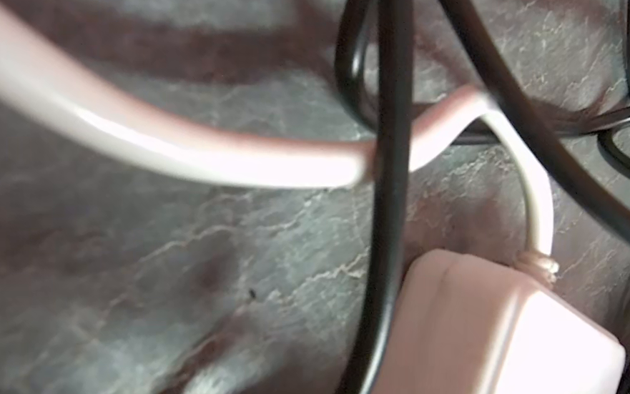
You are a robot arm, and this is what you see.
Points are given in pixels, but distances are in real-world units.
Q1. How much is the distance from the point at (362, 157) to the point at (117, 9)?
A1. That's roughly 41 millimeters.

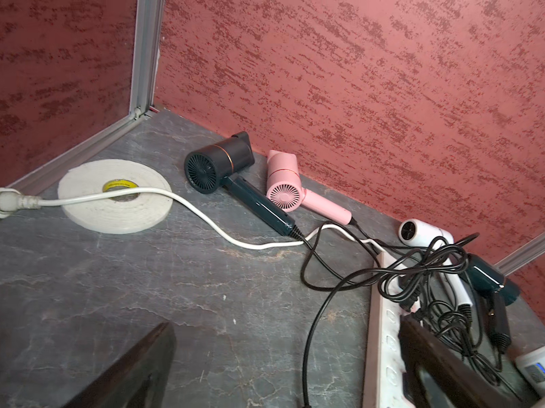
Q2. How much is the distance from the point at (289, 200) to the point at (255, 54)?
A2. That's roughly 297 millimeters.

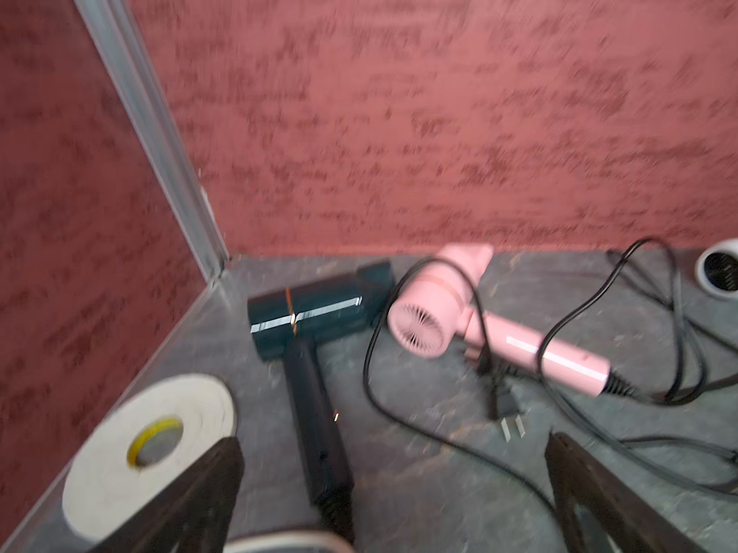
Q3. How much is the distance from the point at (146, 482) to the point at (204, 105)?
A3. That's roughly 396 millimeters.

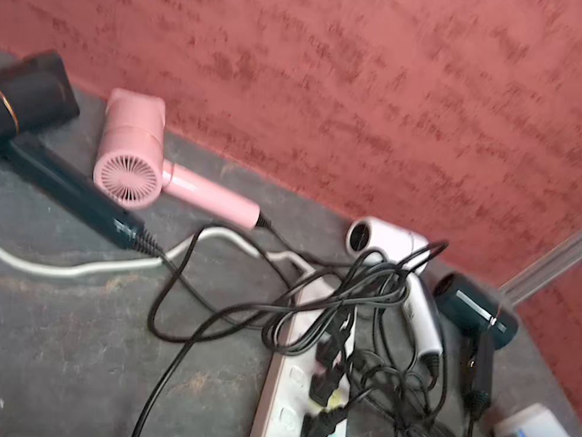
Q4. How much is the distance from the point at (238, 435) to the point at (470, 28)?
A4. That's roughly 545 millimeters.

